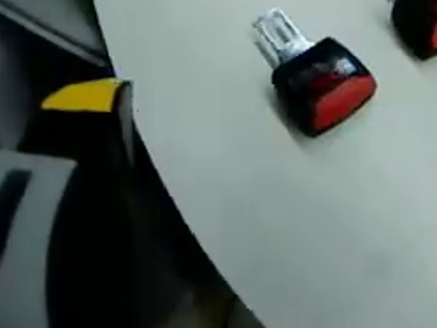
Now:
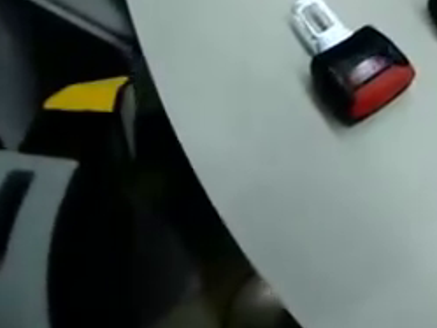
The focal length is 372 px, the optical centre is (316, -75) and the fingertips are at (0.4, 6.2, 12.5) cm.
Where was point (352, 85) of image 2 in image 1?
[313, 96]
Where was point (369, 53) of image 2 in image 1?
[329, 65]
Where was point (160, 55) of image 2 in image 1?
[130, 72]
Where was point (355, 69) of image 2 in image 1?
[315, 81]
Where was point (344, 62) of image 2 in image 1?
[304, 74]
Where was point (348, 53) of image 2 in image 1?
[308, 65]
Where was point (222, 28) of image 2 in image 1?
[187, 44]
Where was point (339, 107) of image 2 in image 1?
[302, 119]
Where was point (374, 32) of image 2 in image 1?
[334, 43]
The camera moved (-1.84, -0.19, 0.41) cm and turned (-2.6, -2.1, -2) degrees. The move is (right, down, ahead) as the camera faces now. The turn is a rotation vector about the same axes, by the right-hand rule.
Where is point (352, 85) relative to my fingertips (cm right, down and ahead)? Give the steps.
Same point in image 1: (313, 96)
Lens distortion: too large to triangulate
Depth ≈ 19.4 cm
Right of the camera ≈ 2.0 cm
Down from the camera ≈ 9.0 cm
Offset = (right, down, depth) − fingertips = (2.0, 9.0, 19.4) − (0.4, 6.2, 12.5) = (1.6, 2.8, 6.9) cm
Would the fingertips close on that exact spot? no
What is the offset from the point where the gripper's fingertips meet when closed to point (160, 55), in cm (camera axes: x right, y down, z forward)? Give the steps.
Same point in image 1: (130, 72)
Lens distortion: too large to triangulate
Depth ≈ 22.6 cm
Right of the camera ≈ -10.6 cm
Down from the camera ≈ 8.8 cm
Offset = (right, down, depth) − fingertips = (-10.6, 8.8, 22.6) − (0.4, 6.2, 12.5) = (-11.0, 2.6, 10.1) cm
Would the fingertips close on that exact spot? no
